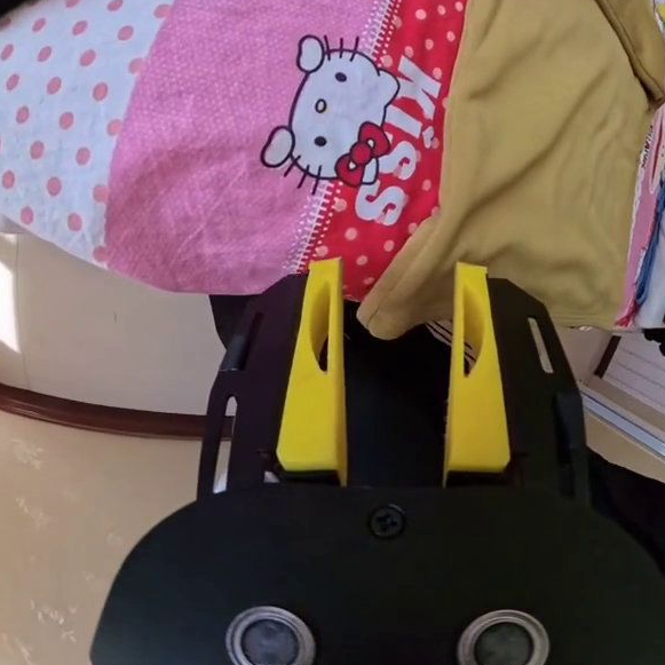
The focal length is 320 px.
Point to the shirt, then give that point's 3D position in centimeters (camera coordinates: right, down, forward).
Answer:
[535,145], at (16.7, -15.4, 20.1)

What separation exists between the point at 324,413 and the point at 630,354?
3.32 meters

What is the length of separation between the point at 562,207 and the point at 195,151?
326 millimetres

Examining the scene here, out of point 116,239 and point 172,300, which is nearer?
point 116,239

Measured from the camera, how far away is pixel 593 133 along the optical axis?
9.42 inches

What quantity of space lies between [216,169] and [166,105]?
44 millimetres

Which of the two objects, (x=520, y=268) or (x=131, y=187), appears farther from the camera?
(x=520, y=268)

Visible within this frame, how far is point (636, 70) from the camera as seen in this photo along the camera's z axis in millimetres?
212

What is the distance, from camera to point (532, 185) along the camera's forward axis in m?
0.23

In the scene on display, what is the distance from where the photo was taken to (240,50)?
0.12m

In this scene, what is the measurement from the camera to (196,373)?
0.97 meters

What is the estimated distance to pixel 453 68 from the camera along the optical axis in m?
0.17

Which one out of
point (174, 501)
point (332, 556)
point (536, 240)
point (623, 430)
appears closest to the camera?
point (332, 556)

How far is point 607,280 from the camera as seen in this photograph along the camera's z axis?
346 mm

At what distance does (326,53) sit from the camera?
0.14 m

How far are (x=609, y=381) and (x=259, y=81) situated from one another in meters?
3.45

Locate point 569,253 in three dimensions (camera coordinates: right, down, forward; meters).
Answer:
(0.258, -0.079, 0.280)

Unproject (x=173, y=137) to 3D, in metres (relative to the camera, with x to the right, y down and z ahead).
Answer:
(-0.086, -0.091, 0.135)
